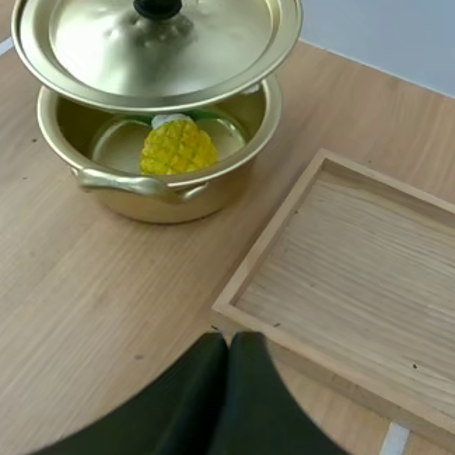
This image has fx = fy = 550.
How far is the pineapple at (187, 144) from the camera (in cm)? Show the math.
Actual size: about 4.9 cm
Edges: (143, 144), (214, 144)
Apparent size = 214 - 143 = 71 px
Depth = focal length * actual size / apparent size = 550 * 4.9 / 71 = 38.0 cm
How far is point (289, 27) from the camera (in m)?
0.332
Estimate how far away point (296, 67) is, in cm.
52.5
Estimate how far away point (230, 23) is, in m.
0.338
